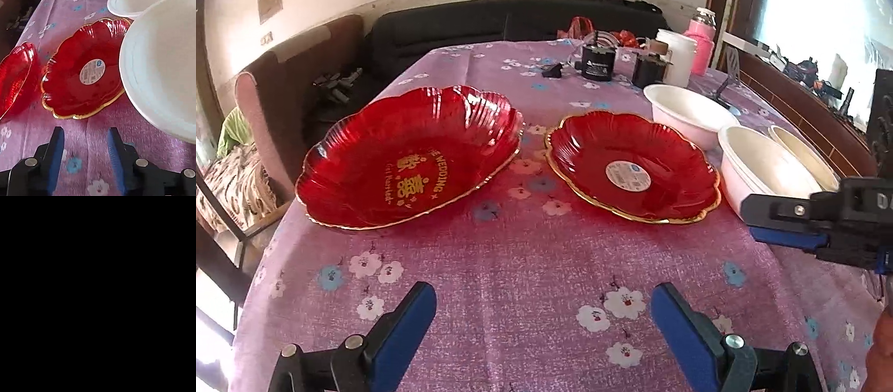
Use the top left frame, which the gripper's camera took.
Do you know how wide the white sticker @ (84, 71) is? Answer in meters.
0.045 metres
